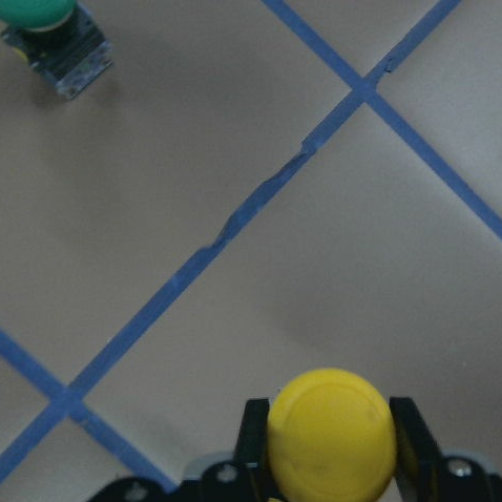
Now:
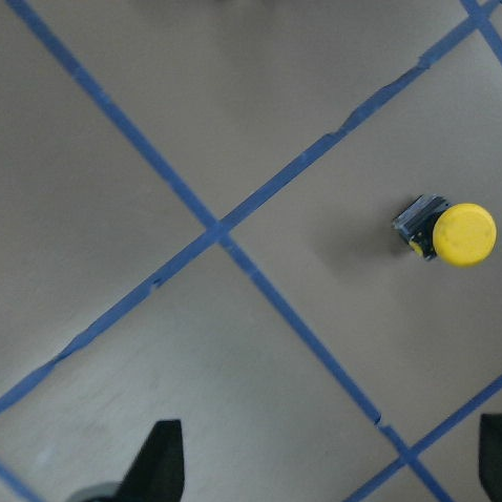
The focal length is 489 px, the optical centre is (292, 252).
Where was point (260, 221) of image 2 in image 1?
[126, 375]
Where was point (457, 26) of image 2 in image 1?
[341, 102]
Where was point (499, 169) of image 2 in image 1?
[426, 258]
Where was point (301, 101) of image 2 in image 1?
[161, 212]
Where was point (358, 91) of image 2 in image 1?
[233, 191]
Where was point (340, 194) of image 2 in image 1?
[231, 322]
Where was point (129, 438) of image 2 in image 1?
out of view
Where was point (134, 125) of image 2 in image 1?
out of view
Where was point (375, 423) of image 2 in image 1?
out of view
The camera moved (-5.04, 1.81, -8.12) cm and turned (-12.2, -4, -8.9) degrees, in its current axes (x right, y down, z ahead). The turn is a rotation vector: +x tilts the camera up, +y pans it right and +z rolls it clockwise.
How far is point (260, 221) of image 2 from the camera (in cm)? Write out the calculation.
Match in image 1: (126, 375)
Lens distortion: small
With the camera's turn undone = (126, 375) rotated by (12.2, 4, 8.9) degrees = (158, 244)
Parallax in x = 158 - 260 = -102 px
Pixels from centre = 158 - 292 = -134 px
Depth = (focal length * move right - pixels from centre * move ahead) / parallax = (489 * (-5.04) - (-134) * (-8.12)) / (-102) = (-2464.56 - 1088.08) / (-102) = -3552.64 / (-102) = 34.8 cm
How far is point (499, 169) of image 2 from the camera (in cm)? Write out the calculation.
Match in image 1: (426, 258)
Lens distortion: small
With the camera's turn undone = (426, 258) rotated by (12.2, 4, 8.9) degrees = (472, 176)
Parallax in x = 472 - 499 = -27 px
Pixels from centre = 472 - 292 = 180 px
Depth = (focal length * move right - pixels from centre * move ahead) / parallax = (489 * (-5.04) - 180 * (-8.12)) / (-27) = (-2464.56 - (-1461.6)) / (-27) = -1002.96 / (-27) = 37.1 cm
